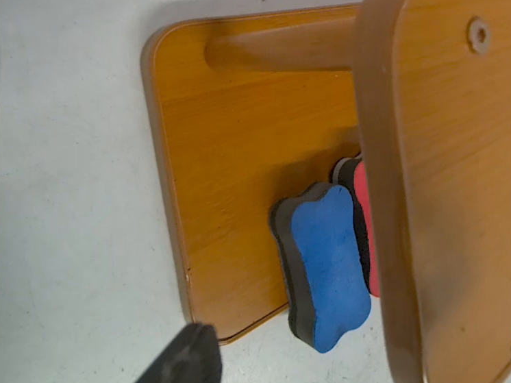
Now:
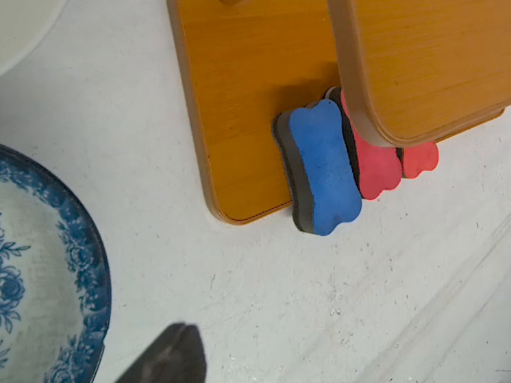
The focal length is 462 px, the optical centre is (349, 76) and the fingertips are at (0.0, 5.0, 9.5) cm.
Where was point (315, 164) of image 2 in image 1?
[319, 268]
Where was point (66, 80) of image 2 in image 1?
[0, 191]
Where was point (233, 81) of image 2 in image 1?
[222, 169]
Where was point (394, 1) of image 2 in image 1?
[467, 204]
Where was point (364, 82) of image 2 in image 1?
[422, 337]
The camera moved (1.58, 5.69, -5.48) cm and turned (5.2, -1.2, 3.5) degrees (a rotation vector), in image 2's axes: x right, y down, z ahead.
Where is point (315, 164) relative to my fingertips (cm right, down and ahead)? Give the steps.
In image 1: (319, 268)
Lens distortion: small
With the camera's turn undone = (319, 268) rotated by (-5.2, 1.2, -3.5) degrees = (341, 320)
Shift in y = 320 - 164 = 156 px
Pixels from centre = 320 - 76 = 244 px
Depth = (focal length × move down - pixels from centre × move ahead) / shift = (462 × 5.69 - 244 × (-5.48)) / 156 = (2628.78 - (-1337.12)) / 156 = 3965.9 / 156 = 25.4 cm
Right of the camera ≈ -1.9 cm
Down from the camera ≈ 4.5 cm
From the fingertips = (right, down, depth) - fingertips = (-1.9, 4.5, 25.4) - (0.0, 5.0, 9.5) = (-1.9, -0.5, 15.9) cm
Between the fingers? no
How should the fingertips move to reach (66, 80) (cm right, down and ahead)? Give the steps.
In image 1: (0, 191)
Lens distortion: small
With the camera's turn undone = (0, 191) rotated by (-5.2, 1.2, -3.5) degrees = (14, 256)
Shift in y = 256 - 80 = 176 px
Pixels from centre = 256 - 76 = 180 px
Depth = (focal length × move down - pixels from centre × move ahead) / shift = (462 × 5.69 - 180 × (-5.48)) / 176 = (2628.78 - (-986.4)) / 176 = 3615.18 / 176 = 20.5 cm
Right of the camera = (x - centre x) × depth / focal length = (66 - 349) × 20.5 / 462 = -12.6 cm
Down from the camera = (y - centre y) × depth / focal length = (80 - 76) × 20.5 / 462 = 0.2 cm
From the fingertips = (right, down, depth) - fingertips = (-12.6, 0.2, 20.5) - (0.0, 5.0, 9.5) = (-12.6, -4.8, 11.0) cm
Between the fingers? no
